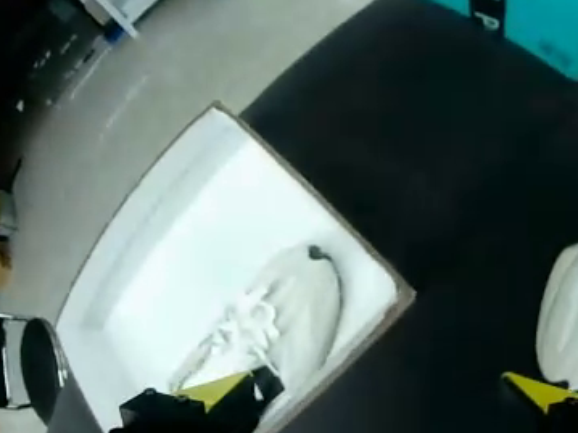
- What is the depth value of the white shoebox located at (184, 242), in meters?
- Somewhere near 0.441 meters.
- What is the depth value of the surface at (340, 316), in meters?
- Somewhere near 0.341 meters.
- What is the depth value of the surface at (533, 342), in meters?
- Somewhere near 0.263 meters.
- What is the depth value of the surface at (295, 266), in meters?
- Somewhere near 0.313 meters.
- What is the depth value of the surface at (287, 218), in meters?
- Somewhere near 0.396 meters.
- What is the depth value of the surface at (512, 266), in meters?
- Somewhere near 0.293 meters.
